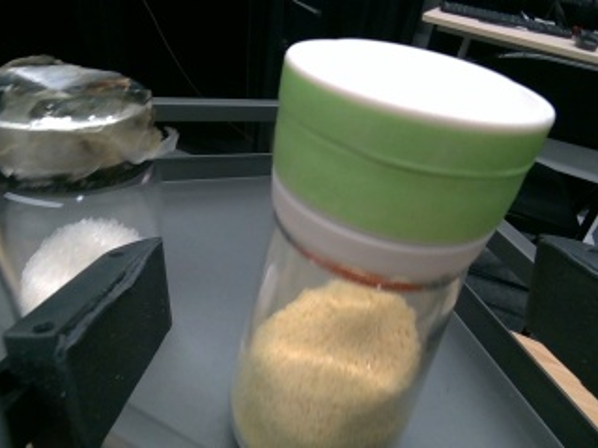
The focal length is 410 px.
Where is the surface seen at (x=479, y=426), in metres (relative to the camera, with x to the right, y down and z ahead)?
(0.084, 0.095, 0.186)

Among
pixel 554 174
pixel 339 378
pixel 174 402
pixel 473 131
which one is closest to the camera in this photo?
pixel 473 131

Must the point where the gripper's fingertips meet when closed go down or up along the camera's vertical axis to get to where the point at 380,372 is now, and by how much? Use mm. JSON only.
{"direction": "down", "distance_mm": 31}

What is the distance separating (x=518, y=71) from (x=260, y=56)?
0.92 m

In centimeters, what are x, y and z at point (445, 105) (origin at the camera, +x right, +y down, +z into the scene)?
(2.6, -2.1, 7.2)

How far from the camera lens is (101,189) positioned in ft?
0.40

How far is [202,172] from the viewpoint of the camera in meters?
0.30

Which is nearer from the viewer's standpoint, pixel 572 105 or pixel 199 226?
pixel 199 226

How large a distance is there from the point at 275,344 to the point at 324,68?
7.5cm

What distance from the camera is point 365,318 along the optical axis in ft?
0.32

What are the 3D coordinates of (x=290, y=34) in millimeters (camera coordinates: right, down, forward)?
(-31, -714, 1525)

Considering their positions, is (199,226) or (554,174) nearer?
(199,226)

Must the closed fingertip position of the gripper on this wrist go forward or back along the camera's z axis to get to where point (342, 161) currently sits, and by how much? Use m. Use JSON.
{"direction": "back", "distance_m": 0.035}

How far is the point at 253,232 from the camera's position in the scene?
0.27 meters

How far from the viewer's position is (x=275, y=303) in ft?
0.36

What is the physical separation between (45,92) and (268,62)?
1.50 metres

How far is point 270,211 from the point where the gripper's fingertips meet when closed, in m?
0.18

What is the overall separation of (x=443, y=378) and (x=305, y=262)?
0.15 meters

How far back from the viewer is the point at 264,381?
0.402 ft

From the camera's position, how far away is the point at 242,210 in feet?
0.94

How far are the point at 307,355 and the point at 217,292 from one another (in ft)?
0.41

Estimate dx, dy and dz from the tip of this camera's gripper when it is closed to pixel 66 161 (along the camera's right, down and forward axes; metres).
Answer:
(-0.076, -0.026, 0.001)

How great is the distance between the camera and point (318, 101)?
7.5cm

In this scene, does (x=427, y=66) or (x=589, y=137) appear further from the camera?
(x=589, y=137)

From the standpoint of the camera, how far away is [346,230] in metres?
0.08

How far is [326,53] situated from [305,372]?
0.268 feet

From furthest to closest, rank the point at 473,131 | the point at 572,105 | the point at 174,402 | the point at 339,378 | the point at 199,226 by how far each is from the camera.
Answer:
the point at 572,105
the point at 199,226
the point at 174,402
the point at 339,378
the point at 473,131
